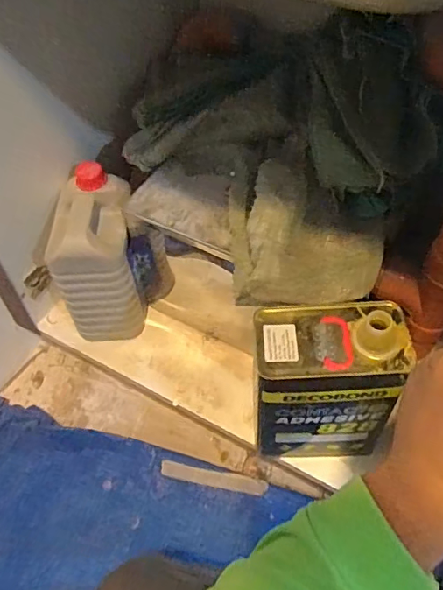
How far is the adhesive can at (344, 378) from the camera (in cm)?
62.8
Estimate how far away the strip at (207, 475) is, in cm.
79.1
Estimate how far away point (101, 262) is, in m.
0.75
